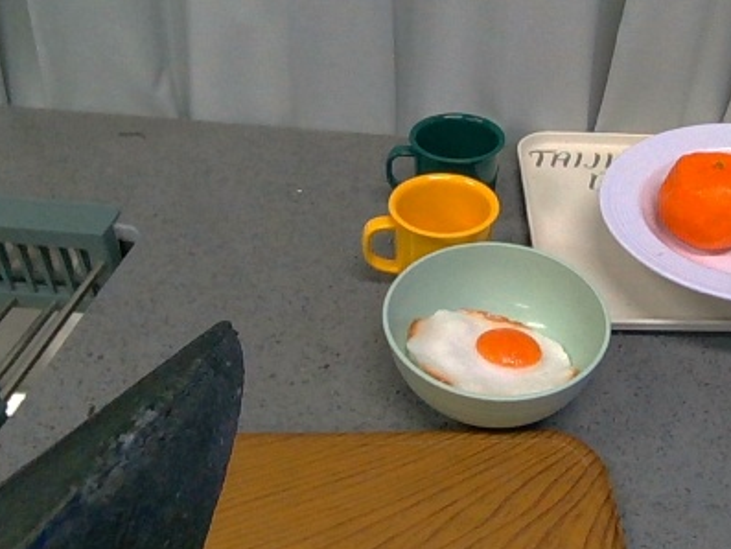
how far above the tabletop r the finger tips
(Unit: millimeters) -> The fingertips are 270 mm off the tabletop.
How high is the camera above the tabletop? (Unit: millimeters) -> The lens's height over the tabletop is 341 mm.
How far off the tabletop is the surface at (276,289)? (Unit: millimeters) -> The surface at (276,289) is 0 mm above the tabletop.
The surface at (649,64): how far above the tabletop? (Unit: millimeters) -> Relative to the tabletop, the height of the surface at (649,64) is 98 mm.
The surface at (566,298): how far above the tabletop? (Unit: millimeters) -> The surface at (566,298) is 41 mm above the tabletop.
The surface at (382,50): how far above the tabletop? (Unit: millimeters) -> The surface at (382,50) is 92 mm above the tabletop.
